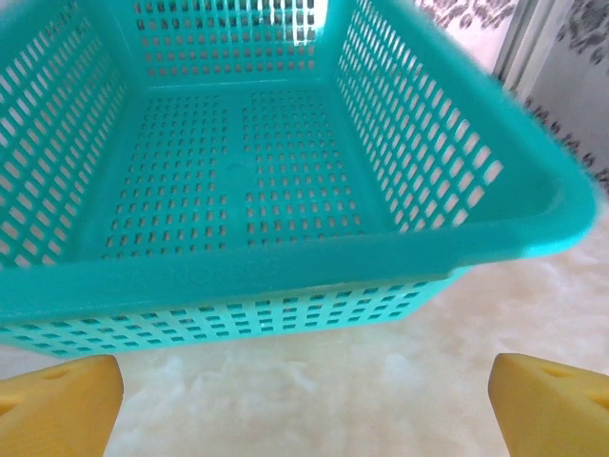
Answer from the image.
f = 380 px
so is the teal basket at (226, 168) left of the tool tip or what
yes
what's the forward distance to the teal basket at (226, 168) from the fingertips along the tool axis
Moving straight along its axis, the tool tip reaches the level of the teal basket at (226, 168) after 21.2 centimeters.
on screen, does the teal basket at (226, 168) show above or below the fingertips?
In the photo, the teal basket at (226, 168) is above the fingertips.
